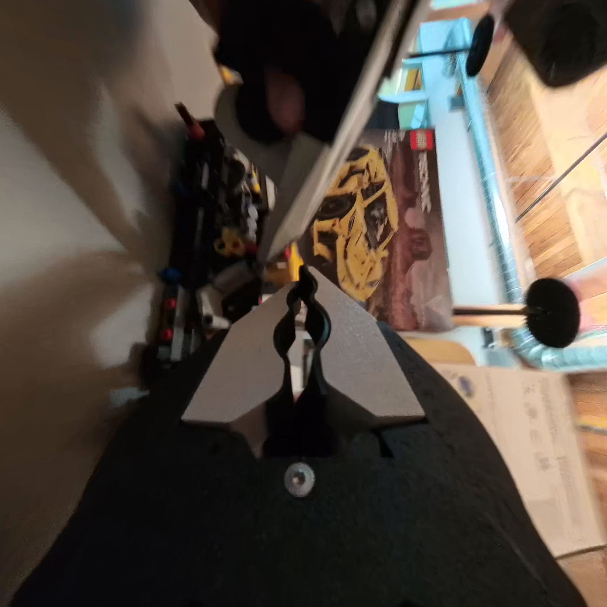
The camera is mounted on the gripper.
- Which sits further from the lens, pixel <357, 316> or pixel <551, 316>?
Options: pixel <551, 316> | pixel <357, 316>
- pixel <551, 316>
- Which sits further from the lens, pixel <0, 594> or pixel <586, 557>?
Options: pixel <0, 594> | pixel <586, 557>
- pixel <586, 557>
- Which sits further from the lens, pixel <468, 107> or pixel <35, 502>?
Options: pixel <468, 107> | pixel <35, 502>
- pixel <468, 107>
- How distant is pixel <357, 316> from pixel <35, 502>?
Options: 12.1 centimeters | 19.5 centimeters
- 12.1 centimeters
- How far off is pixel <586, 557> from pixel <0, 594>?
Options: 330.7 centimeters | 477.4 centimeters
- 477.4 centimeters
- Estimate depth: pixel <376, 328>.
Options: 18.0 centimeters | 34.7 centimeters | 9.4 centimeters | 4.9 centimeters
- 9.4 centimeters
